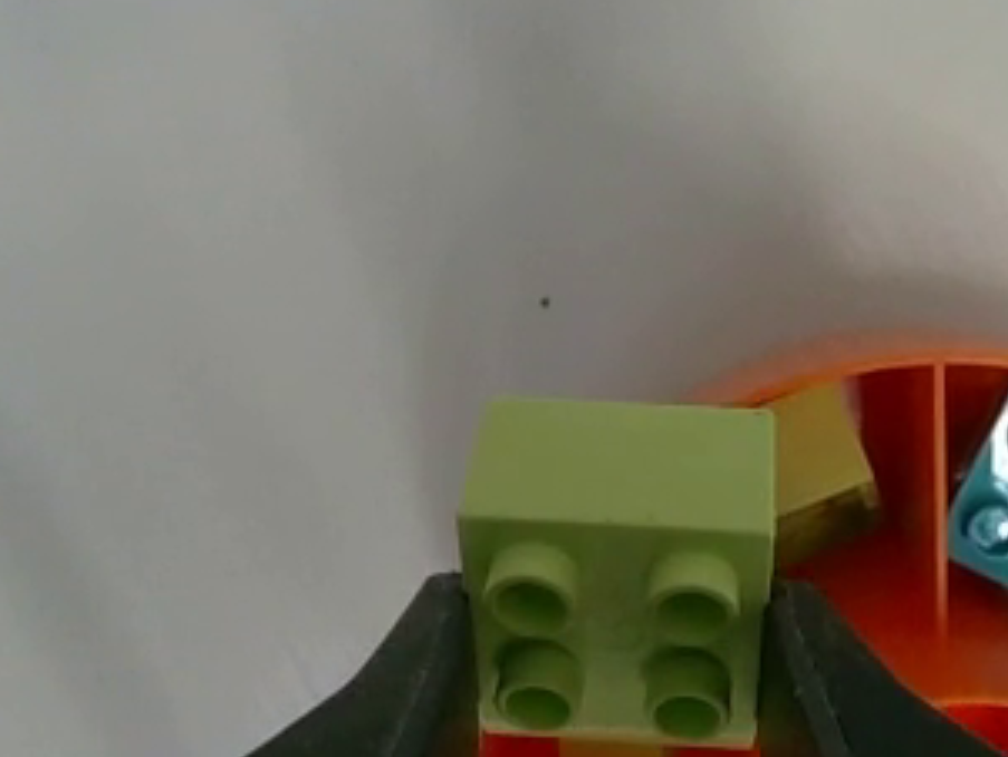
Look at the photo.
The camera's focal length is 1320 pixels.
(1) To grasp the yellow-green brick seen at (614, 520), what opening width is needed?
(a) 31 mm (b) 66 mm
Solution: a
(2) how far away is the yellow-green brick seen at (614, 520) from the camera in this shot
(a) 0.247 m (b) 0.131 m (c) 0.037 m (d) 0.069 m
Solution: b
